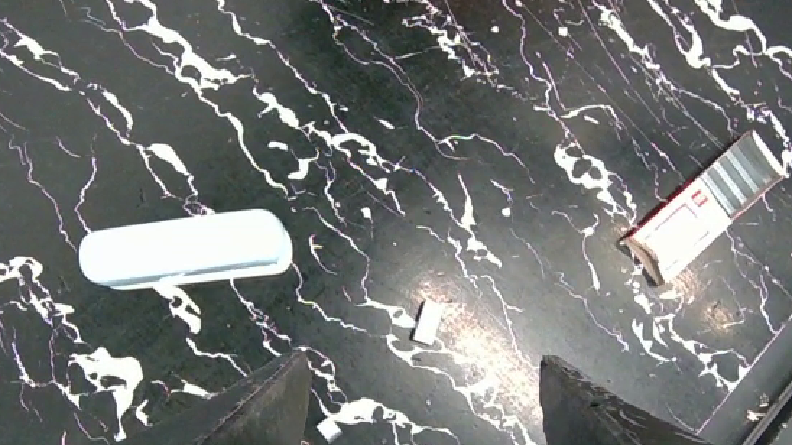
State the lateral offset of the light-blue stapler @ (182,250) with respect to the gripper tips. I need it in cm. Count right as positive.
-12.5
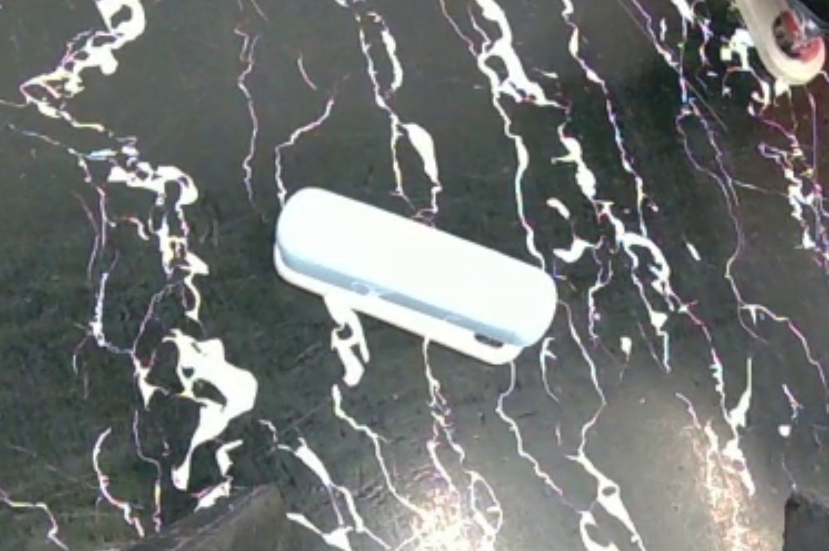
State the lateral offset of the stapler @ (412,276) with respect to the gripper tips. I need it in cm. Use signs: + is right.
-4.5
